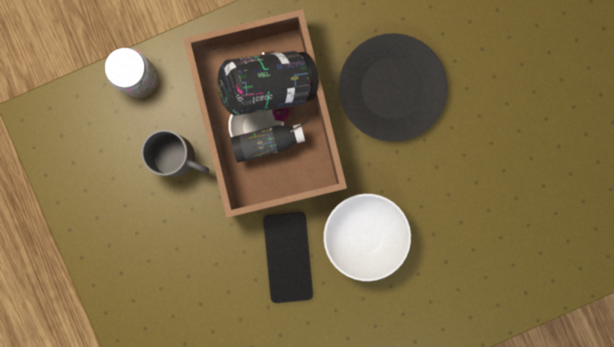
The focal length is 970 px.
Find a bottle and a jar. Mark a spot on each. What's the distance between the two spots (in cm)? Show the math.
Bottle: at (265, 142), depth ~ 161.5 cm
Jar: at (267, 82), depth ~ 151.9 cm
Difference across the image ~ 9.1 cm
Depth difference = 161.5 - 151.9 = 9.6 cm
Straight-line distance = sqrt(difference across the image**2 + depth difference**2) = sqrt(9.1**2 + 9.6**2) = 13.2 cm
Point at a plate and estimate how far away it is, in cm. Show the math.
Position in the image: (392, 87)
Edge pixels: (339, 87), (447, 87)
Apparent size = 447 - 339 = 108 px
Actual size ~ 18.6 cm
Distance from the camera = focal length * actual size / apparent size = 970 * 18.6 / 108 = 167.1 cm
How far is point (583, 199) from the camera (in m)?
1.693
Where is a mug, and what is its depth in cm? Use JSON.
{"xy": [169, 154], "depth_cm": 169.1}
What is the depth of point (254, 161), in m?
1.691
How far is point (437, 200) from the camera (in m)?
1.693
